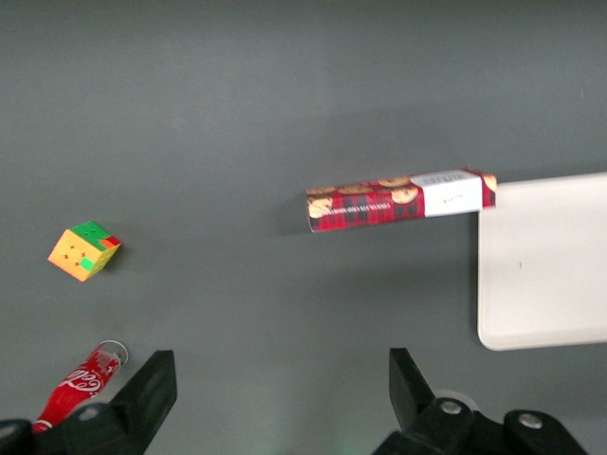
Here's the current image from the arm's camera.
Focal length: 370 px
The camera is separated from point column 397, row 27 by 49 cm.
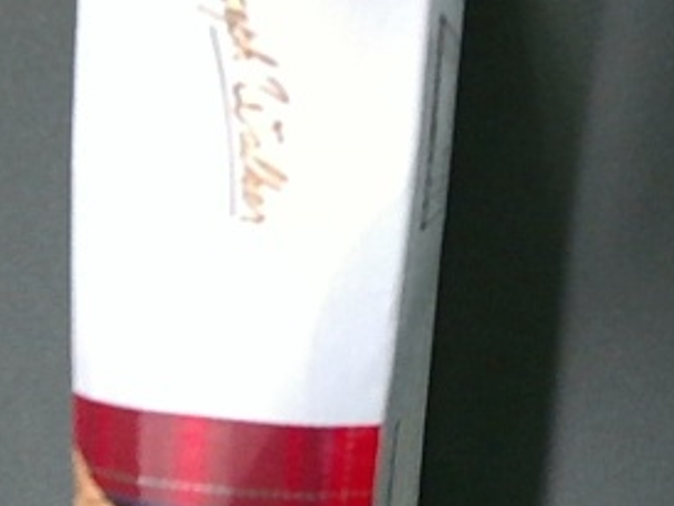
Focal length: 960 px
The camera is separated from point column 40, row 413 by 21 cm.
